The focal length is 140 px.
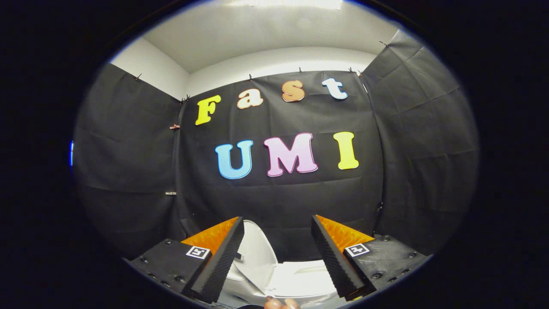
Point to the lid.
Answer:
(255, 251)

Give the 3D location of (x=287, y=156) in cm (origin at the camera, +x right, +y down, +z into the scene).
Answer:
(6.4, -3.1, 100.1)

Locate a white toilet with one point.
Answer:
(300, 279)

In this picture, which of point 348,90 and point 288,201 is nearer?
point 288,201

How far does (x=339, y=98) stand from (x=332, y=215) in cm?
113.5

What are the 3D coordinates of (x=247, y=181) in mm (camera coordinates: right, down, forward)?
(-230, 178, 1004)

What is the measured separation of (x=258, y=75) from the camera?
1326mm

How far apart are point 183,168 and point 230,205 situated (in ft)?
2.08

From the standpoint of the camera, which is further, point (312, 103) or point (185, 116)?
point (185, 116)

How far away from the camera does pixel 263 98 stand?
1.16 meters

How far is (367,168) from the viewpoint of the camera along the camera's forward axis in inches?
36.44

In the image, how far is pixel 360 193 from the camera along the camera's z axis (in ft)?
2.92

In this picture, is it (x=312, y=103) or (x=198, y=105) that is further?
(x=198, y=105)

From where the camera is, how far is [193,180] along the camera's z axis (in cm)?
107.6

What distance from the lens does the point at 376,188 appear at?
2.930 feet

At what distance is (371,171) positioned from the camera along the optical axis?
0.92 metres

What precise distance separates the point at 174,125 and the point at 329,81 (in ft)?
5.63

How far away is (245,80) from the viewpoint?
50.96 inches

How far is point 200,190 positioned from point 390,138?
1653 mm
